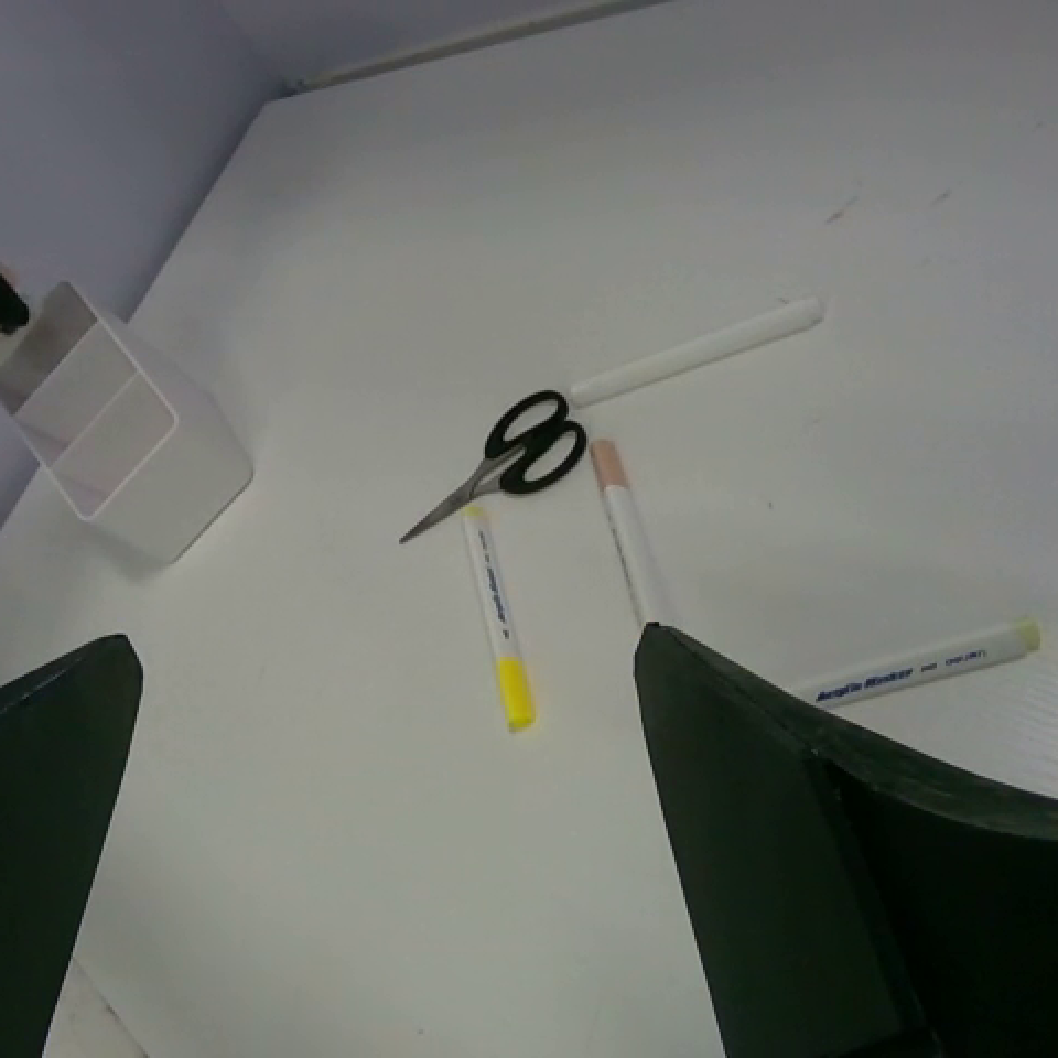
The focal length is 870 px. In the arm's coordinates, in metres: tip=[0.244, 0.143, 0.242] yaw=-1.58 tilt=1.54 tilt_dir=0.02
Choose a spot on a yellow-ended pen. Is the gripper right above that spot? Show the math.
Yellow-ended pen: at (512, 677)
Spot straight below the gripper: (766, 913)
Offset right in the picture: about -0.083 m
Offset up in the picture: about 0.111 m
Picture right, in the arm's axes = (cos(yaw), sin(yaw)) = (cos(-1.58), sin(-1.58)) = (-0.009, -1.000)
Picture up, in the arm's axes = (-sin(yaw), cos(yaw)) = (1.000, -0.009)
Move = offset right * picture right + offset up * picture up = -0.083 * (-0.009, -1.000) + 0.111 * (1.000, -0.009) = (0.112, 0.082) m
Target = tip + move = (0.244, 0.143) + (0.112, 0.082) = (0.356, 0.225) m
Distance to move = sqrt(0.112^2 + 0.082^2) = 0.139 m
Lined up (within 0.02 m)? 0.139 >= 0.02, so no
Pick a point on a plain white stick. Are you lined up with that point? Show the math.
Plain white stick: at (792, 318)
Spot straight below the gripper: (766, 913)
Offset right in the picture: about 0.077 m
Offset up in the picture: about 0.238 m
Picture right, in the arm's axes = (cos(yaw), sin(yaw)) = (cos(-1.58), sin(-1.58)) = (-0.009, -1.000)
Picture up, in the arm's axes = (-sin(yaw), cos(yaw)) = (1.000, -0.009)
Move = offset right * picture right + offset up * picture up = 0.077 * (-0.009, -1.000) + 0.238 * (1.000, -0.009) = (0.237, -0.079) m
Target = tip + move = (0.244, 0.143) + (0.237, -0.079) = (0.481, 0.064) m
Distance to move = sqrt(0.237^2 + (-0.079)^2) = 0.250 m
Lined up (within 0.02 m)? 0.250 >= 0.02, so no
